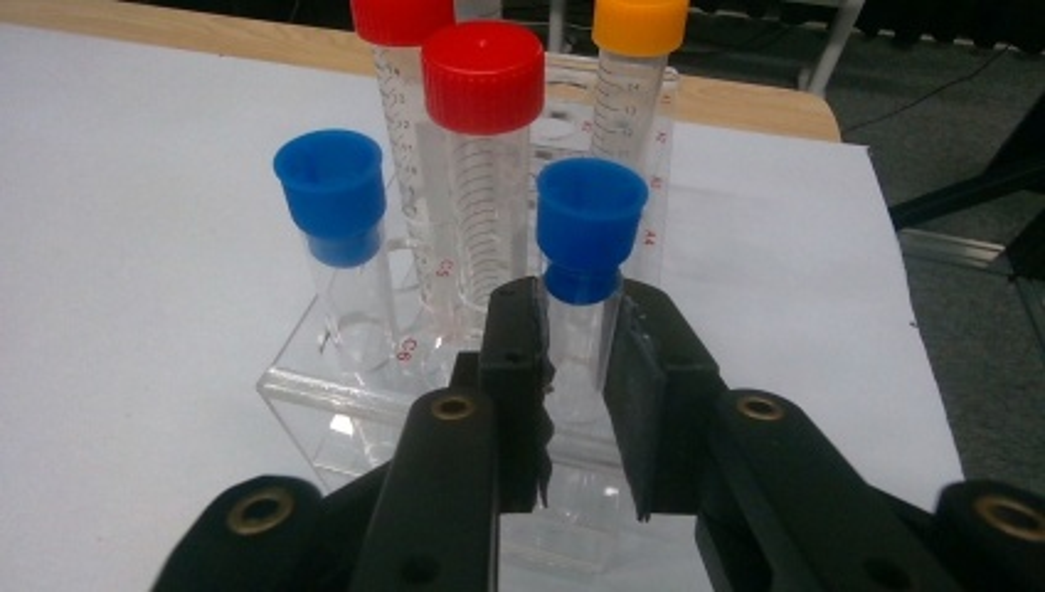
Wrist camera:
Q1. If the orange cap @ (639,25) is going to bump into the blue cap @ (329,161) by moving sideways, it has to move which way in the picture, right or left?
A1. Left.

Q2. If this photo were turned upside down, would the blue cap @ (329,161) show up to the right or left of the orange cap @ (639,25)?
A2. Right.

